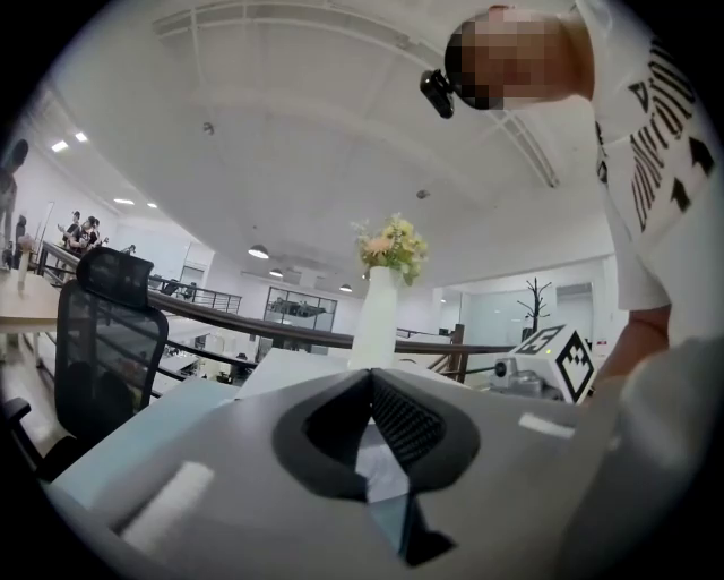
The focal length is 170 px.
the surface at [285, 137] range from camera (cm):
192
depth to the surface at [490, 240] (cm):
276
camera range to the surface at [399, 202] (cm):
312
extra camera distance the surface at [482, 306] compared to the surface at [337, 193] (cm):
131
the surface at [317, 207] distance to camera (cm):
342
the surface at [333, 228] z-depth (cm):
409
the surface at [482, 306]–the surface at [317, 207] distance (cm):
502
